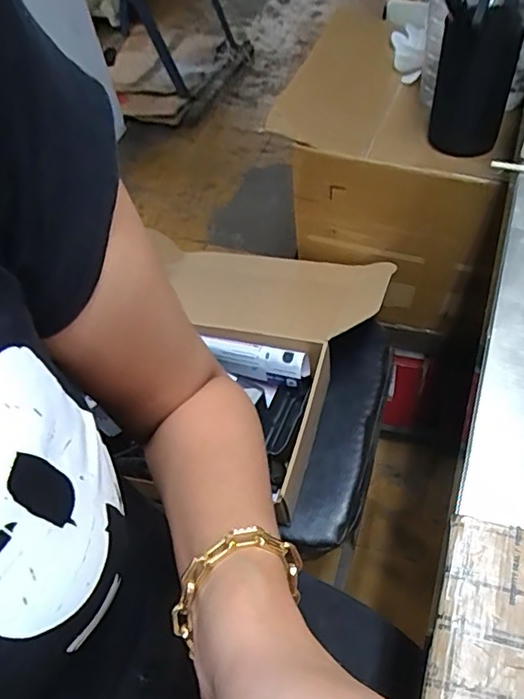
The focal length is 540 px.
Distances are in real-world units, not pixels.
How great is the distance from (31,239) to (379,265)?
26.93 inches

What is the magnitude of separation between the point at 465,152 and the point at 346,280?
0.778 ft

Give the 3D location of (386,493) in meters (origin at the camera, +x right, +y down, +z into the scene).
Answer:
(0.297, 0.343, 1.205)

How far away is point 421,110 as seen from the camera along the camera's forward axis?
0.864 m

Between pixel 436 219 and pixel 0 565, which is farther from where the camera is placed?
pixel 436 219

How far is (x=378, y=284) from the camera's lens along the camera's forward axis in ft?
2.606

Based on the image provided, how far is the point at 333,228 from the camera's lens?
33.77 inches

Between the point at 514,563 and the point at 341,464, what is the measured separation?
1.008 feet

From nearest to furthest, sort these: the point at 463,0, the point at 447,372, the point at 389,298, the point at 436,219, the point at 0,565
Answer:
the point at 0,565 < the point at 463,0 < the point at 436,219 < the point at 389,298 < the point at 447,372

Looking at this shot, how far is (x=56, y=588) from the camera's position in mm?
192

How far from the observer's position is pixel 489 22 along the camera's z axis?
0.666 metres

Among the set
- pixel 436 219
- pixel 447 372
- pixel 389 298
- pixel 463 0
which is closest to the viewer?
pixel 463 0

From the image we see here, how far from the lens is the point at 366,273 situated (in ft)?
2.686

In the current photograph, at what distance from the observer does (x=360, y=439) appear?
618mm

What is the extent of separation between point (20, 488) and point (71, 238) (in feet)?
0.289

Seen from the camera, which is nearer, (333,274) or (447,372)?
(333,274)

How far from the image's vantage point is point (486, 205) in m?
0.724

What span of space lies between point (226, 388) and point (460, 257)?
585mm

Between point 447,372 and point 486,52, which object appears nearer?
point 486,52

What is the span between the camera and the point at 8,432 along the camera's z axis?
18.2 cm

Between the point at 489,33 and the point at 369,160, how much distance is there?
184 mm

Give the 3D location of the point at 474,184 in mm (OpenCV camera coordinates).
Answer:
(277, -205, 714)

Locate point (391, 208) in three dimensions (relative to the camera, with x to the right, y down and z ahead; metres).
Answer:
(0.188, -0.190, 0.792)
